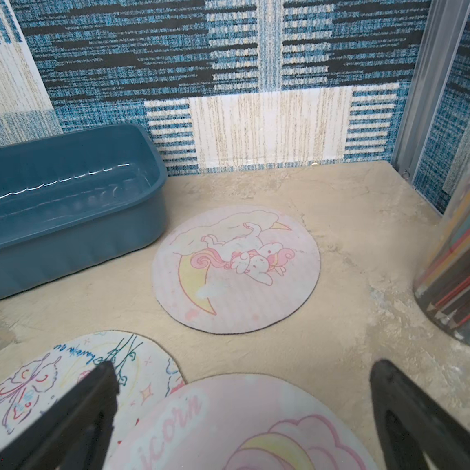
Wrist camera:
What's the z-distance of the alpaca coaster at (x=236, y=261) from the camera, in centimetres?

30.0 cm

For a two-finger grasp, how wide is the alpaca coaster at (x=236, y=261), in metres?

0.178 m

